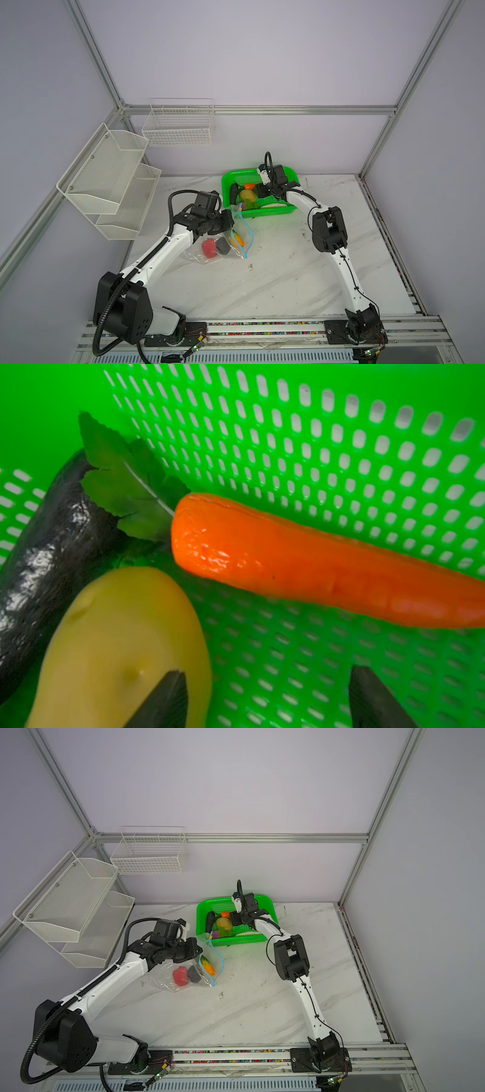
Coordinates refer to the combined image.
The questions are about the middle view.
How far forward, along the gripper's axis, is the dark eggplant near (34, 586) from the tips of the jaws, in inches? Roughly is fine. Approximately 2 inches
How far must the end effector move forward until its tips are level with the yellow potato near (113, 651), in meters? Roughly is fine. Approximately 0.01 meters
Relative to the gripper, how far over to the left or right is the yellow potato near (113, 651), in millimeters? 50 millimeters to the left
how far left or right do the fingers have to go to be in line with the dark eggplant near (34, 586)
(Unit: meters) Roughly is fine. 0.11 meters to the left
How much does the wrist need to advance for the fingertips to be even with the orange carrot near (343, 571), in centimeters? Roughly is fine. Approximately 4 centimeters
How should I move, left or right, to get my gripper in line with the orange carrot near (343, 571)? Right
